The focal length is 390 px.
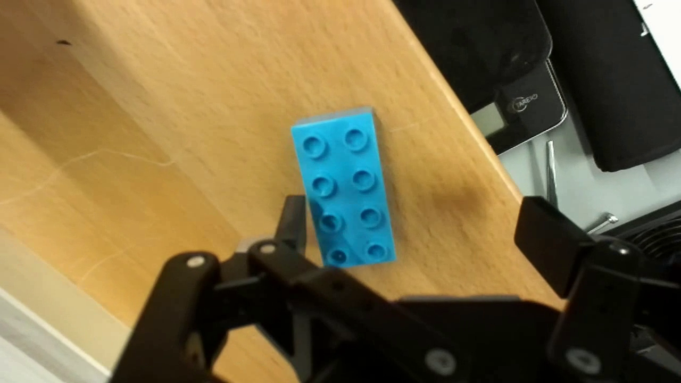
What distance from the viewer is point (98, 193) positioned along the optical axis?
0.19 meters

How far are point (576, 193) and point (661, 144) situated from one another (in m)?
0.07

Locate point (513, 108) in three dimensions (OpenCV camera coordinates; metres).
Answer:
(0.125, -0.061, 0.285)

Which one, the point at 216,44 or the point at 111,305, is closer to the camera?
the point at 216,44

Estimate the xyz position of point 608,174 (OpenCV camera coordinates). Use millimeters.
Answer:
(215, -15, 316)

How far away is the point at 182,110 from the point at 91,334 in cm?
12.7

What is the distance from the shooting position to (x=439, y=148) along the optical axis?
0.17 metres

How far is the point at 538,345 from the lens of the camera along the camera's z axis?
81 millimetres

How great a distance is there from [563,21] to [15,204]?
1.099ft

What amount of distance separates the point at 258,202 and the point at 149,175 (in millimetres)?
52

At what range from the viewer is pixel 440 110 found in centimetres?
16.1

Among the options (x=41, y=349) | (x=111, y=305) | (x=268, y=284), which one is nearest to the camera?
(x=268, y=284)

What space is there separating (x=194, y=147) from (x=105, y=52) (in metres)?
0.05

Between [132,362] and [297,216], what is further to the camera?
[297,216]

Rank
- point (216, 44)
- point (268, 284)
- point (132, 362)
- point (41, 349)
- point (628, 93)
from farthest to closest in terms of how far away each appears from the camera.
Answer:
point (628, 93) > point (41, 349) > point (216, 44) > point (268, 284) > point (132, 362)

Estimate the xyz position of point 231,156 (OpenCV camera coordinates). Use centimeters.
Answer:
(-5.0, -1.6, 17.4)

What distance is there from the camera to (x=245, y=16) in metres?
0.15

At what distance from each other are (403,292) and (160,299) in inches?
4.98

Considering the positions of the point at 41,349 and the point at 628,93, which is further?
the point at 628,93

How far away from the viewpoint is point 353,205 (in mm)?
158

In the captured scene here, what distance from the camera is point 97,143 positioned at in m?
0.18

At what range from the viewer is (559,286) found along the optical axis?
132mm

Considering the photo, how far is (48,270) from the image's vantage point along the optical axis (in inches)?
7.95
